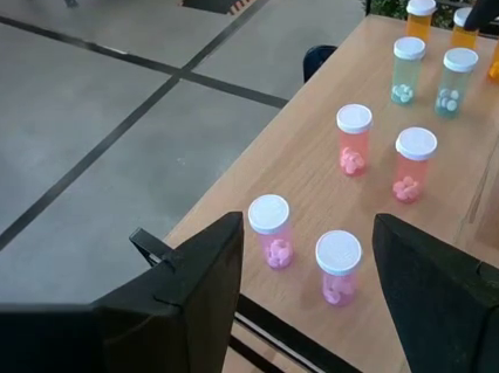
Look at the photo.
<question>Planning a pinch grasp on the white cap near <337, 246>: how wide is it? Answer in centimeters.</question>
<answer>about 2.6 centimeters</answer>
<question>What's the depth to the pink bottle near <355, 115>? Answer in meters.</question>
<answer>about 0.290 meters</answer>
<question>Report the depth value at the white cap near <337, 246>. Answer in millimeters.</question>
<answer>about 221 millimeters</answer>
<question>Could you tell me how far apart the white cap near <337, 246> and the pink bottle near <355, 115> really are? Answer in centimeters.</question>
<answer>about 11.2 centimeters</answer>
